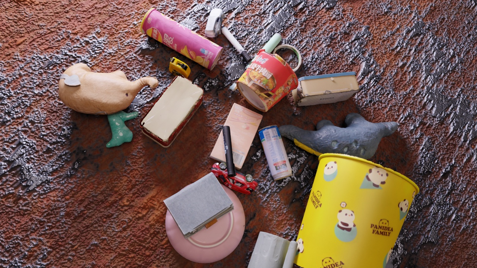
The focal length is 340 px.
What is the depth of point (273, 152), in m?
0.847
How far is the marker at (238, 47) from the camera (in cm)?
94.8
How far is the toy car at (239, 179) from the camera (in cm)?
83.6
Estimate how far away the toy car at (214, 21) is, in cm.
94.6
